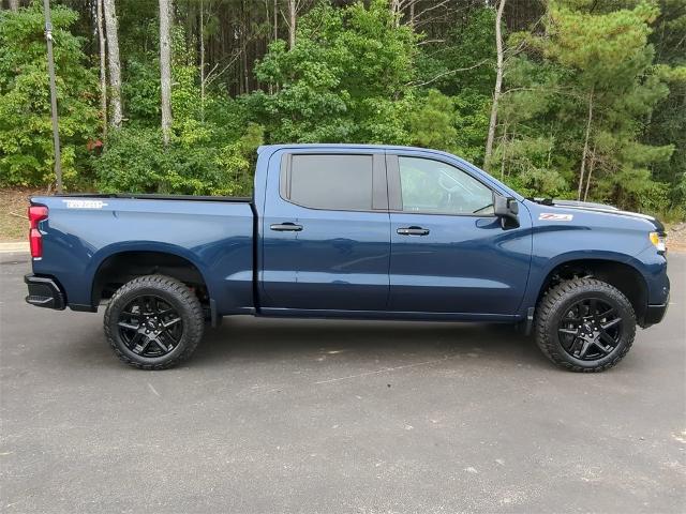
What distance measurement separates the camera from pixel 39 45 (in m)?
15.6

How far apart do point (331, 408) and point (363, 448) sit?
60 cm

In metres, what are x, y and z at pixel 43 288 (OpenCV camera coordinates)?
(-2.43, 0.26, 4.73)

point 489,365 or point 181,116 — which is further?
point 181,116

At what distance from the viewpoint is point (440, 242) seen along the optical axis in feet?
15.4

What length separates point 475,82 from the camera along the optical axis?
22.8 m

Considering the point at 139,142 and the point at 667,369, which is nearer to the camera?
the point at 667,369

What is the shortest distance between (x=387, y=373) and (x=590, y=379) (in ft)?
5.38

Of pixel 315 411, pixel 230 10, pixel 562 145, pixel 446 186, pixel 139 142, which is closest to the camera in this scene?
pixel 315 411

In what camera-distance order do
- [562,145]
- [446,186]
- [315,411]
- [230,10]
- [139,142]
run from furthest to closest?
[230,10] > [562,145] > [139,142] > [446,186] > [315,411]

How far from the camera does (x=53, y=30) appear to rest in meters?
15.8

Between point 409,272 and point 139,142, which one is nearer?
point 409,272

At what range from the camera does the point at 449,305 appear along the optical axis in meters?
4.82

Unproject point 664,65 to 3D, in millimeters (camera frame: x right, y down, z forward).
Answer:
(10058, -5995, 18266)

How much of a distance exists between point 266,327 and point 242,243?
168cm

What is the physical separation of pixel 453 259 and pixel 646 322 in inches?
70.5

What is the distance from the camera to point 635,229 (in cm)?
475

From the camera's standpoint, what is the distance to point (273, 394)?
14.2ft

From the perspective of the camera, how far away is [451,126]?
18.5m

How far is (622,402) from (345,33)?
50.9 ft

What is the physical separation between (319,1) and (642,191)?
12722mm

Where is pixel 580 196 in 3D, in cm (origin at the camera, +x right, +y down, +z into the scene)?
(792, -202, 1945)

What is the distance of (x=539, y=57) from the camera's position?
2012 centimetres
